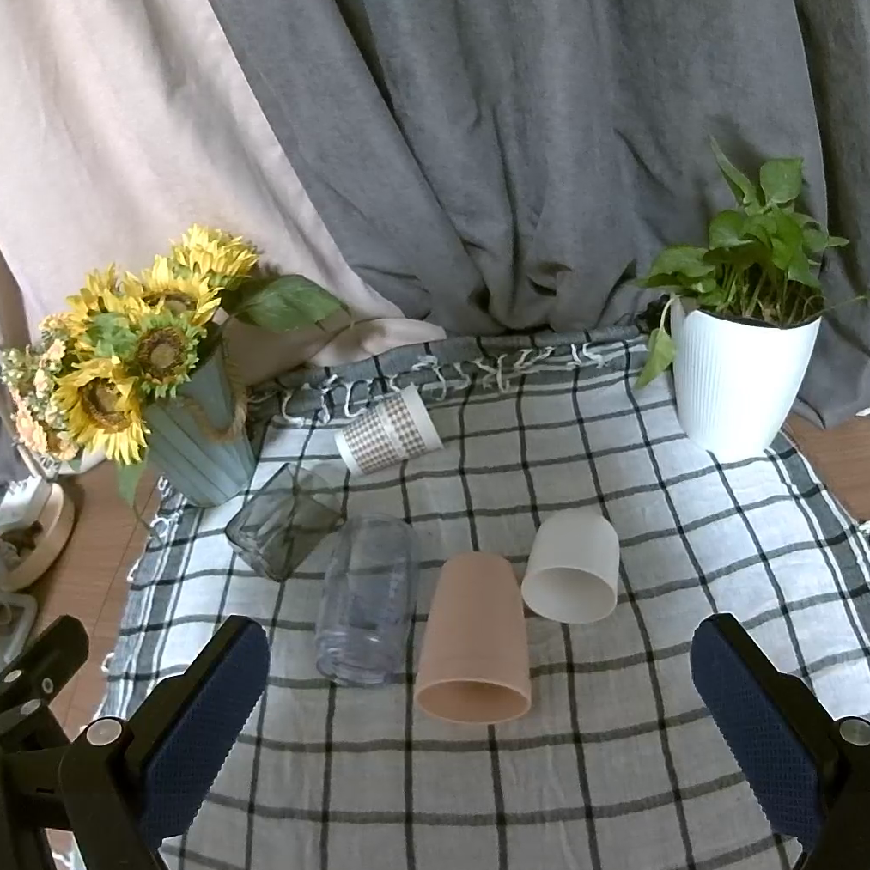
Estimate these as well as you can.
Which fits the blank to make this true, closer to or farther from: 'the pink cup at <473, 638> is ___ the camera than the sunflower vase'? Answer in JSON.
Answer:
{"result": "closer to"}
Which one, the white cup at <574, 566> or the checked paper cup at <390, 428>, is not the rightmost of the two? Answer in JSON.
Answer:
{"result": "the checked paper cup"}
Does the white cup at <574, 566> come before or after the image centre in a left-to-right scan? Answer in JSON.
Answer:
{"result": "after"}
Which way, left or right in the camera view, would the sunflower vase need to slide to close the horizontal gap with the pink cup at <473, 638>? Answer in JSON.
Answer:
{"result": "right"}
Counting pixel rows from the top of the image, which of the white cup at <574, 566> or the white potted plant has the lower row index? Answer in JSON.
Answer:
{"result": "the white potted plant"}
Taking the top-left corner as the origin, which would have the maximum y pixel coordinate, the pink cup at <473, 638> or the checked paper cup at <390, 428>? Answer in JSON.
Answer:
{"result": "the pink cup"}
